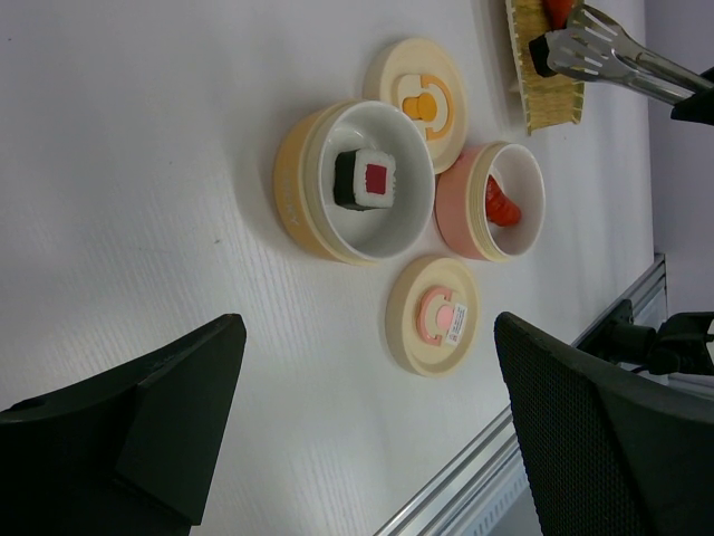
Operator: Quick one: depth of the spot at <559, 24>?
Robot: About 500 millimeters.
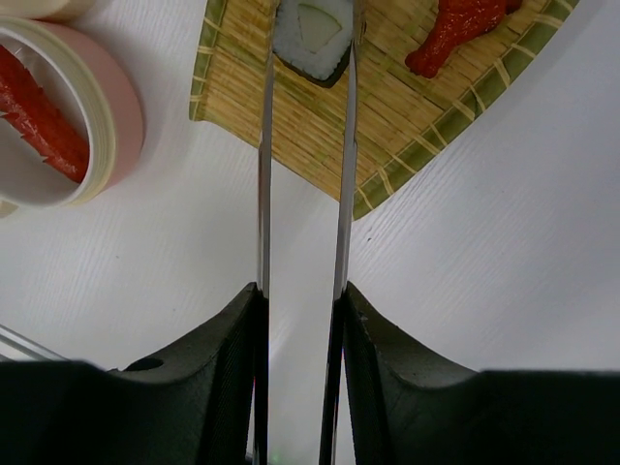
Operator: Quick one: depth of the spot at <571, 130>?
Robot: About 231 millimeters.
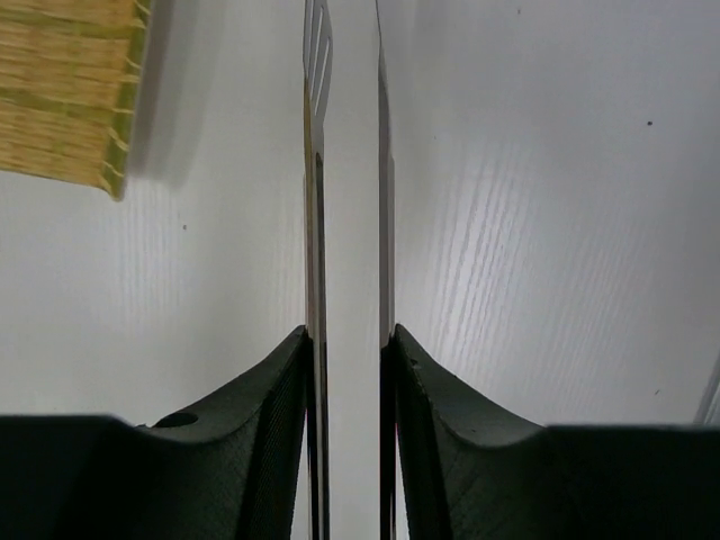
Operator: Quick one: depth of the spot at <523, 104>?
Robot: About 231 millimeters.
